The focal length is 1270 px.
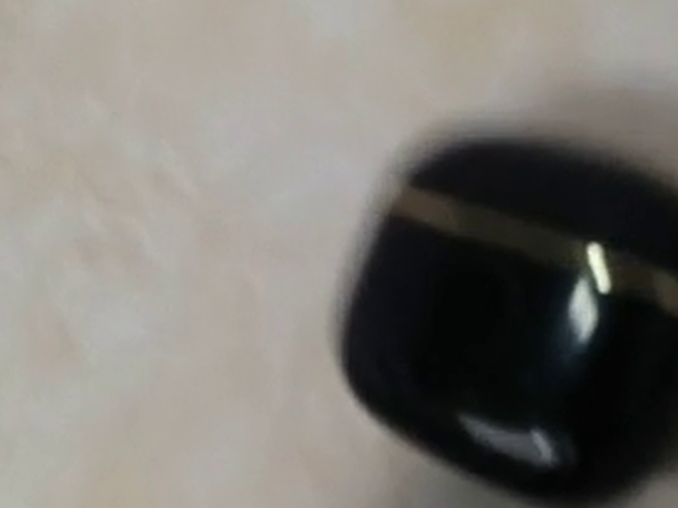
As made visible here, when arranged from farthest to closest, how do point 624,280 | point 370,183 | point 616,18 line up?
1. point 370,183
2. point 616,18
3. point 624,280

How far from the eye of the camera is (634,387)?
0.15 m

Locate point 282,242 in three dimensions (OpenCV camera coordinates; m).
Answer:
(-0.009, -0.002, 0.215)

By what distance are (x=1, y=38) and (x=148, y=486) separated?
12.3 cm

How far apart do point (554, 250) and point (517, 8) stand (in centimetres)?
5.7

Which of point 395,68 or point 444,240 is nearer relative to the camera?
point 444,240

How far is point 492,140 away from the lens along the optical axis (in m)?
0.17

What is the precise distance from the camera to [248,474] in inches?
8.13

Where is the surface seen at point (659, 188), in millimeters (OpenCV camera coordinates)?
(39, -8, 152)

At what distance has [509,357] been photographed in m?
0.15

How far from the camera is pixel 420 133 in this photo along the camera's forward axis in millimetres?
202

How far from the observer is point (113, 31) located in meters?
0.26

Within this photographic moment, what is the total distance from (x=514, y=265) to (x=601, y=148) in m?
0.03

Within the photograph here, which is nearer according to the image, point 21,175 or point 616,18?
point 616,18

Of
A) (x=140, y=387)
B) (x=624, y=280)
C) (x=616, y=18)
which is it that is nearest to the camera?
(x=624, y=280)

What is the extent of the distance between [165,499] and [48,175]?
0.08m

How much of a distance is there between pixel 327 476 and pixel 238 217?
0.170ft

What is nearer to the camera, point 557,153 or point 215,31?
point 557,153

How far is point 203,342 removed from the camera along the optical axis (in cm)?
22.1

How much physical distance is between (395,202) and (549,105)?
0.03m

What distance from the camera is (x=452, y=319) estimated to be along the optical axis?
0.530 feet

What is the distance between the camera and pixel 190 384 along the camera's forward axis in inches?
8.67

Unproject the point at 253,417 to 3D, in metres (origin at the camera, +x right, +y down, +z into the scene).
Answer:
(-0.014, 0.027, 0.209)
